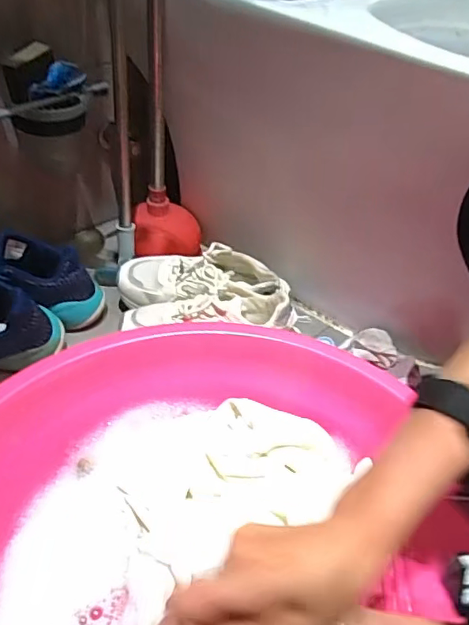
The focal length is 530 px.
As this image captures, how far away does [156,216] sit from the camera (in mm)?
880

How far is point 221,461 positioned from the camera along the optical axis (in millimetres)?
510

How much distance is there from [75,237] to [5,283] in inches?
11.05

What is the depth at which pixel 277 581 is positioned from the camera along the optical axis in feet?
0.901

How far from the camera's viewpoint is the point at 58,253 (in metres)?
0.781

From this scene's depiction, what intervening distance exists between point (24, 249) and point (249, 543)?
0.590 m

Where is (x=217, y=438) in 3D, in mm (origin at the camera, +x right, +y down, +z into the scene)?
(-17, 136, 532)

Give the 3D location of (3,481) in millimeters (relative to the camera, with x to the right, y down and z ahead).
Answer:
(-212, 161, 475)

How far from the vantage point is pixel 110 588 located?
457 millimetres

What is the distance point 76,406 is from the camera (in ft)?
1.738

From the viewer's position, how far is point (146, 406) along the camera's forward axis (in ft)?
1.857

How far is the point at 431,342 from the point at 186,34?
0.530 m

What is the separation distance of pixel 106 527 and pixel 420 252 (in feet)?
1.668

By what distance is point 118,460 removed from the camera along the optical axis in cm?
53.0

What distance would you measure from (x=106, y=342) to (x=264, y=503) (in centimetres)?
22.5

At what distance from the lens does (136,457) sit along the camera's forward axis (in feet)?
1.751

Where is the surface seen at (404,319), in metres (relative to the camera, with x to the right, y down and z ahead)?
(0.249, 0.019, 0.760)
